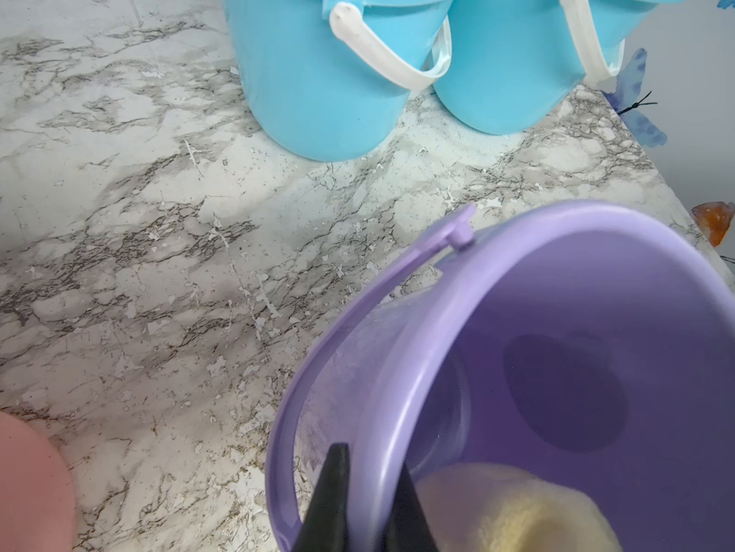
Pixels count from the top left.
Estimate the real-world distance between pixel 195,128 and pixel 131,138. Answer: 5.8 cm
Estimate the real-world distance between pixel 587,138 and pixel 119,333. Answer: 59.4 cm
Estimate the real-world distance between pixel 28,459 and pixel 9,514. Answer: 3.4 cm
